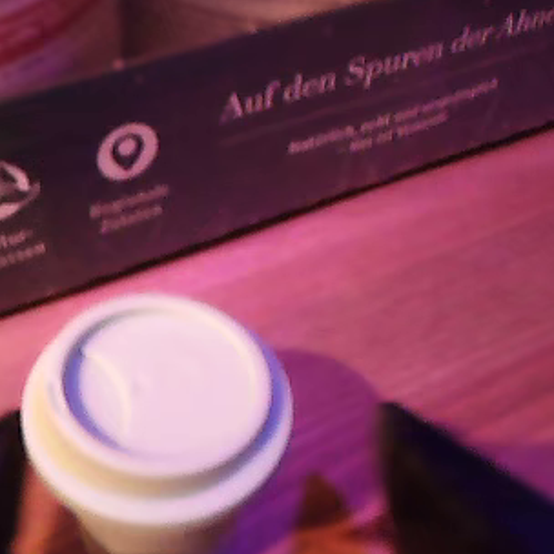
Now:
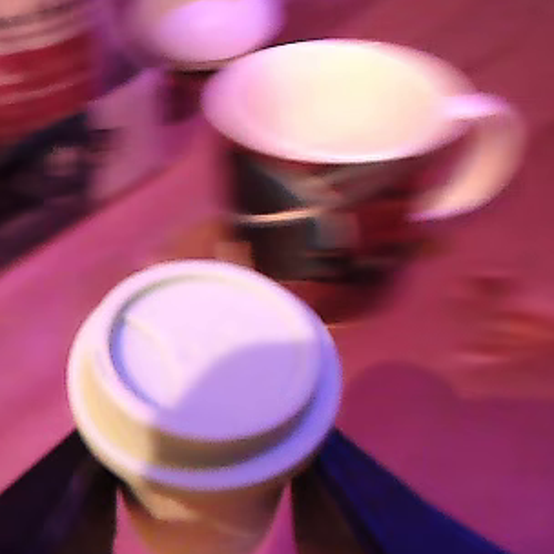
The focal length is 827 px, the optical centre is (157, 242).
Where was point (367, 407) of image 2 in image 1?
out of view
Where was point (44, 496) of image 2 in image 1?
on the gripper
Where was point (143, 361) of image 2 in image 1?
moved
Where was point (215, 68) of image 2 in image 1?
out of view
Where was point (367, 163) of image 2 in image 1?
out of view
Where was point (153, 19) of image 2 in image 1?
out of view
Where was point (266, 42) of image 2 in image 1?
out of view
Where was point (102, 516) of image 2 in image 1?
on the gripper
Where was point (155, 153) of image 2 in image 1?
out of view
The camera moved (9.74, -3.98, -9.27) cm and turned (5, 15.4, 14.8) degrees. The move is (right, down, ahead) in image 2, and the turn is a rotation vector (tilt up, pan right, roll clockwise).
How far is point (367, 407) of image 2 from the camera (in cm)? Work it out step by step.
In image 1: out of view, so can't triangulate
Estimated depth ≈ 27.8 cm
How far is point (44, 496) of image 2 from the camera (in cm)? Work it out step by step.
In image 1: it moves with the camera, so can't triangulate
Estimated depth ≈ 10.0 cm
